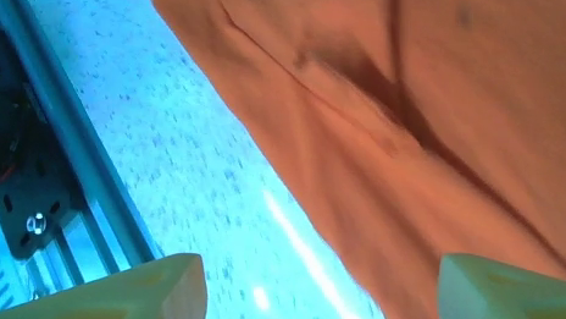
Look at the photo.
Q: Would you say the rail near column 85, row 137 is left or right of the gripper?
A. left B. right
A: A.
Q: how far ahead along the gripper direction is the rail near column 85, row 137
A. 11 centimeters B. 23 centimeters C. 5 centimeters
A: B.
